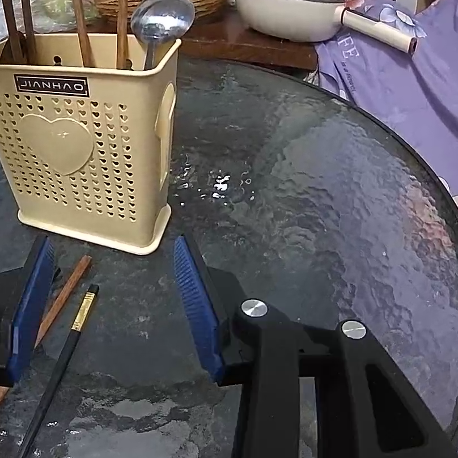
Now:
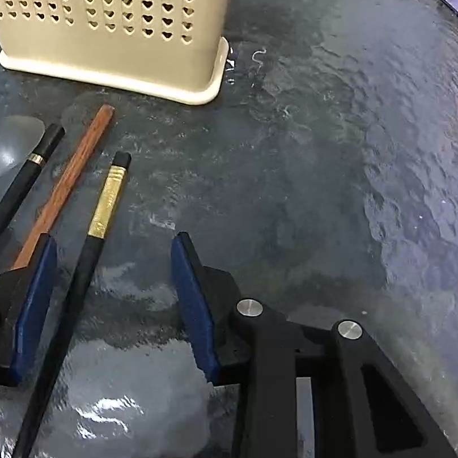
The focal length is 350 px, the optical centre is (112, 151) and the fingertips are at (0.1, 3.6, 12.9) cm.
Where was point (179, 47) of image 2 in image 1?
[129, 223]
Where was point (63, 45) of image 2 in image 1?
[60, 215]
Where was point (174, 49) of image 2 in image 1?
[127, 223]
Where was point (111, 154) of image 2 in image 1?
[87, 285]
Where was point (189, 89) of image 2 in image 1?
[138, 245]
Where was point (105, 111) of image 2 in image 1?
[85, 259]
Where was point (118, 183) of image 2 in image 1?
[90, 302]
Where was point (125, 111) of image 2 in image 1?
[98, 259]
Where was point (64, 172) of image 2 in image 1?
[59, 294]
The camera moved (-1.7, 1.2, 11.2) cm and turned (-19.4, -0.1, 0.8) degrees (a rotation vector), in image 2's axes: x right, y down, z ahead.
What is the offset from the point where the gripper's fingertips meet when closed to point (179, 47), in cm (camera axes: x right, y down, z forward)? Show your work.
Same point in image 1: (129, 223)
Lens distortion: too large to triangulate
Depth ≈ 15.2 cm
Right of the camera ≈ 3.0 cm
Down from the camera ≈ -4.7 cm
Offset = (right, down, depth) - fingertips = (3.0, -4.7, 15.2) - (0.1, 3.6, 12.9) = (2.9, -8.3, 2.3) cm
Would closing now pinch that exact spot? no
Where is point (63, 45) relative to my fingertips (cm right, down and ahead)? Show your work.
Same point in image 1: (60, 215)
Lens distortion: too large to triangulate
Depth ≈ 17.9 cm
Right of the camera ≈ -2.6 cm
Down from the camera ≈ -5.6 cm
Offset = (right, down, depth) - fingertips = (-2.6, -5.6, 17.9) - (0.1, 3.6, 12.9) = (-2.7, -9.2, 5.0) cm
Would closing now pinch that exact spot? no
